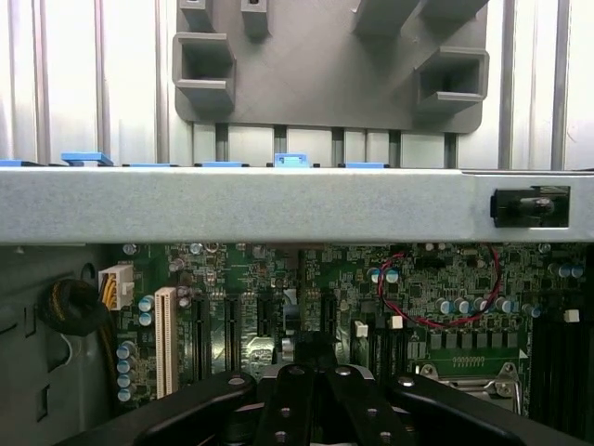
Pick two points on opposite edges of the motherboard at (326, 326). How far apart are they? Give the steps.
True size ≈ 27.4 cm
Opposite edges: (116, 325), (532, 328)
Apparent size = √((532 − 116)² + (328 − 325)²) = 416 px
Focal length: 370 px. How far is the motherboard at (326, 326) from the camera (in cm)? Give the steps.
Depth = focal length × true size ÷ apparent size = 370 × 27.4 ÷ 416 = 24.4 cm
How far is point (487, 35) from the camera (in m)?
0.254
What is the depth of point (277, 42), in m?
0.241
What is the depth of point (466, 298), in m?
0.241
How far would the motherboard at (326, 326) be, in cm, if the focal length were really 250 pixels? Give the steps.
Depth = focal length × true size ÷ apparent size = 250 × 27.4 ÷ 416 = 16.5 cm
